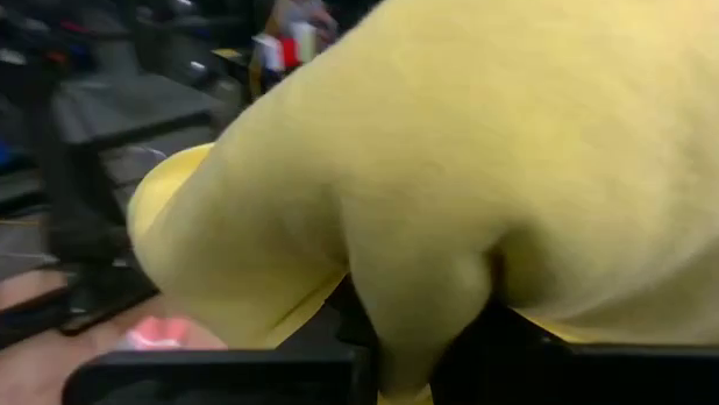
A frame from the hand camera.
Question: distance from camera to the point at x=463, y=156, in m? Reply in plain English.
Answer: The distance from the camera to the point at x=463, y=156 is 0.072 m.

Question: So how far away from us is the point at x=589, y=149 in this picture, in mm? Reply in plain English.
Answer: Measured from the camera, the point at x=589, y=149 is 74 mm away.

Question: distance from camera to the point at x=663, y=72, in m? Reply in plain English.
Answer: Seen from the camera, the point at x=663, y=72 lies at a depth of 0.076 m.

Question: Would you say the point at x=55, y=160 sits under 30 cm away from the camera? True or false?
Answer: false

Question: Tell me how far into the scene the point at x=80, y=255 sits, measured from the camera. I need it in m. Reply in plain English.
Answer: From the lens, the point at x=80, y=255 is about 0.589 m away.

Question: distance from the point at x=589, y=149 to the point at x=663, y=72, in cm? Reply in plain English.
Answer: In the real scene, the point at x=589, y=149 and the point at x=663, y=72 are separated by 2.4 cm, point to point.

